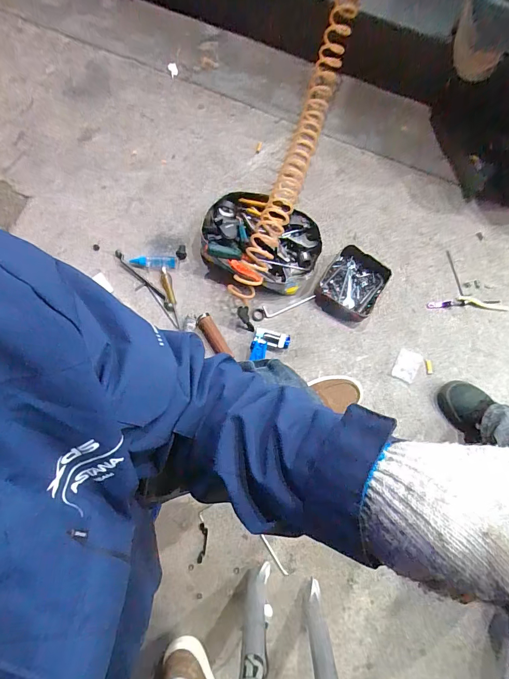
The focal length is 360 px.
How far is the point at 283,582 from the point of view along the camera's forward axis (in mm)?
844

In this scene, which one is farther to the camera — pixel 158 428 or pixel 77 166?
pixel 77 166

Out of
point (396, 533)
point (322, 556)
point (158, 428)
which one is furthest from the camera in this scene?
point (322, 556)

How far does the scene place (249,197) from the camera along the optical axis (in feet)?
3.067

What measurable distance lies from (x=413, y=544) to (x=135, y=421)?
0.635 ft

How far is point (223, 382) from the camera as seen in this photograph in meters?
0.311

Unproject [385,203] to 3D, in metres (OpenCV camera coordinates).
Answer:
(0.362, -0.375, 0.987)

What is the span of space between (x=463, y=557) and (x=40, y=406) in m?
0.228

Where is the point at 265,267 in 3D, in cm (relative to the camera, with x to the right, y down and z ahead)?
(2.9, -18.8, 93.2)

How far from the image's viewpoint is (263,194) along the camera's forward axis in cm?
94.4

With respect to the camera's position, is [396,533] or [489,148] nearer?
[396,533]

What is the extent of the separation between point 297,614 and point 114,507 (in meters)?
0.769

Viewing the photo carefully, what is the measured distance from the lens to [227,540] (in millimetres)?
849

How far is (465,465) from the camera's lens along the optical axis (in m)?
0.175

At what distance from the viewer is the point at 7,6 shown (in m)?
0.969

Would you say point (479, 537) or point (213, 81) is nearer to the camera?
point (479, 537)

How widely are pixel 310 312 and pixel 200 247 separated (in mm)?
342

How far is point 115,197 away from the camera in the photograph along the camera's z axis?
3.329ft

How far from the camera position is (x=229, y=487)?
0.813 feet

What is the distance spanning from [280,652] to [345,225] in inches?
41.62

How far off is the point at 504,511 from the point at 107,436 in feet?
0.740

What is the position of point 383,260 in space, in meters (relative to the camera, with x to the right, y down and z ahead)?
(0.352, -0.215, 0.975)

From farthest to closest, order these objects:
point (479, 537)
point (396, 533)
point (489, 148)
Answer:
point (489, 148) → point (396, 533) → point (479, 537)
